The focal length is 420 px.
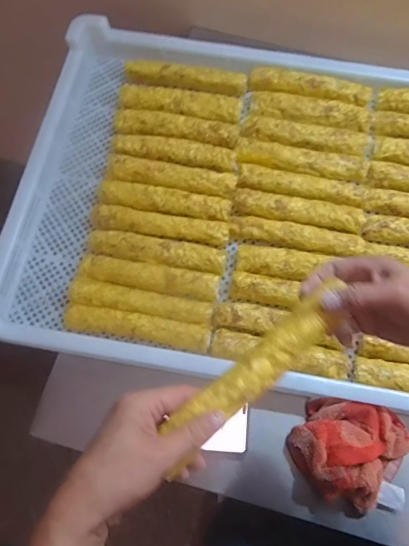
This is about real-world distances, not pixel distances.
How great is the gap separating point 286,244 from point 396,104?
1.089ft

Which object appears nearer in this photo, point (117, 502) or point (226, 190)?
point (117, 502)

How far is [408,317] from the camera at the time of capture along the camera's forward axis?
329 mm

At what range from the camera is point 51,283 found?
67.0cm

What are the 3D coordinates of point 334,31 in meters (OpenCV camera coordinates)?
(0.249, -0.457, 0.817)

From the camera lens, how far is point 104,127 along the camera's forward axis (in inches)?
30.50

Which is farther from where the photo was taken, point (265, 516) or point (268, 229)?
point (268, 229)

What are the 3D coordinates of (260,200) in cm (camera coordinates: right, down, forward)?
(9.0, -11.3, 67.0)

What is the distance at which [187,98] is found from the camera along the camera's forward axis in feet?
2.454

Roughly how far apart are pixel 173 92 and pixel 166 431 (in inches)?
23.96

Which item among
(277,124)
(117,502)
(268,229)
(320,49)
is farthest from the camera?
(320,49)

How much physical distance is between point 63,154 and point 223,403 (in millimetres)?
587

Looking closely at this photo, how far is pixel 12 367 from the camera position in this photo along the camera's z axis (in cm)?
155.7

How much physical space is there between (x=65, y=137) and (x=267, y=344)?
0.594 meters

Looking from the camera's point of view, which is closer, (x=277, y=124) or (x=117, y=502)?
(x=117, y=502)

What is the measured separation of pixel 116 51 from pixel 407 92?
1.731 ft

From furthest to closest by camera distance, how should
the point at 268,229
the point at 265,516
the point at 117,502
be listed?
the point at 268,229 → the point at 265,516 → the point at 117,502

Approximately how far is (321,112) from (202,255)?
337 mm

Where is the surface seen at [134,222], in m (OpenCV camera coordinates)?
(-0.108, -0.077, 0.665)

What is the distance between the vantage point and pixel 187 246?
0.652 meters

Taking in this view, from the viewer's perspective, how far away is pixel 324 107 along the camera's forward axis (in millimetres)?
733

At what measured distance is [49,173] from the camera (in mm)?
735

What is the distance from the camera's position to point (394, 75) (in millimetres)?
743
